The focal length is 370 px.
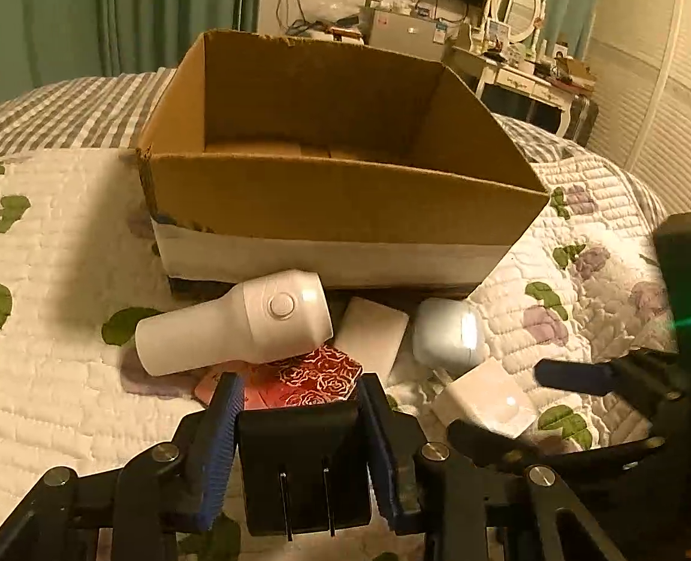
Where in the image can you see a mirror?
(518, 5)

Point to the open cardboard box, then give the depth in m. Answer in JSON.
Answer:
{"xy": [342, 196], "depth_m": 0.161}

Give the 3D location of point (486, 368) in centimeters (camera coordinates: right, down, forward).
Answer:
(8.7, 5.2, 20.9)

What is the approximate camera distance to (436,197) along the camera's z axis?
172mm

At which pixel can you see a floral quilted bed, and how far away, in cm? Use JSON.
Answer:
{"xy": [11, 299], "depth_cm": 16.0}

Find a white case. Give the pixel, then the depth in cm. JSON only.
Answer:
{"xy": [371, 337], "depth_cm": 21.8}

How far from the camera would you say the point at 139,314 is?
19.3cm

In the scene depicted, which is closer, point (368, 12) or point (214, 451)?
point (214, 451)

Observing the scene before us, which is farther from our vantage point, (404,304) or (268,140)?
(268,140)

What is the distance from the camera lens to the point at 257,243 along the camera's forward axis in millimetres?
174

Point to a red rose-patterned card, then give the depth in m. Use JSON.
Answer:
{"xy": [311, 382], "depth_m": 0.189}

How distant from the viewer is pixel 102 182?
24.1 centimetres

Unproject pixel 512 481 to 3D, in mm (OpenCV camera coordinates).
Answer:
(42, 48, 73)

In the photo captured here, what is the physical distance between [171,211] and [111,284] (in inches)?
3.57

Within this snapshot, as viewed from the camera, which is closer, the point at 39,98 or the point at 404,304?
the point at 404,304

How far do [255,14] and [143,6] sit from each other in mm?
643

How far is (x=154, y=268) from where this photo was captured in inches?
8.51

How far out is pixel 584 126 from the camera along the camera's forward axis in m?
1.873

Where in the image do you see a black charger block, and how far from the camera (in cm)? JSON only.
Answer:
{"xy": [303, 469], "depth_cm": 9.6}

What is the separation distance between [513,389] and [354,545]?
127 millimetres

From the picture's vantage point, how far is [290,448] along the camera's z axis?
0.319 feet

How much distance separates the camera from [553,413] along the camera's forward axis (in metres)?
0.210

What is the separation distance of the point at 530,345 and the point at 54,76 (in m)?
1.852
